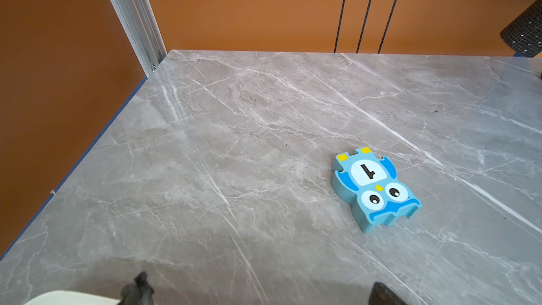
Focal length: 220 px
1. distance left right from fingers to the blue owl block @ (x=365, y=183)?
9.0 centimeters right, roughly.
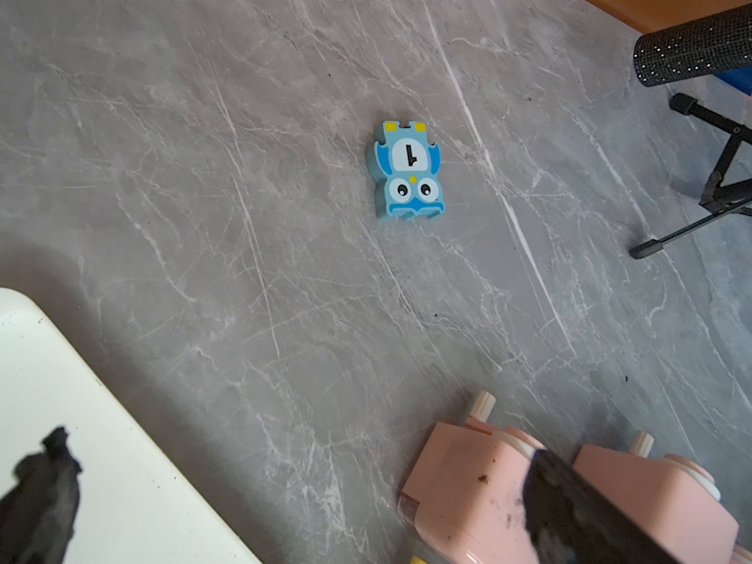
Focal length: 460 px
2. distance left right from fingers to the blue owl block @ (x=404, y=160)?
7.3 centimeters right, roughly.
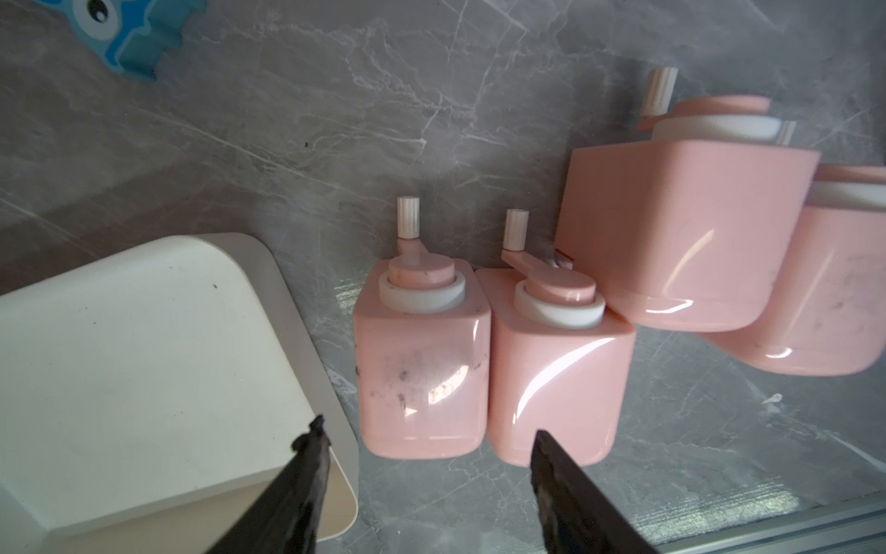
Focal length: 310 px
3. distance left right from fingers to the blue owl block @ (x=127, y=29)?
13.0 centimeters left, roughly.
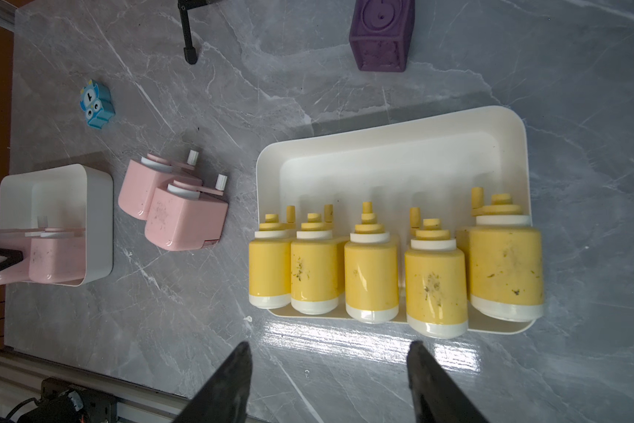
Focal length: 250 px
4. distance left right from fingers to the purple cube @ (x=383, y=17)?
5.0 centimeters right, roughly.
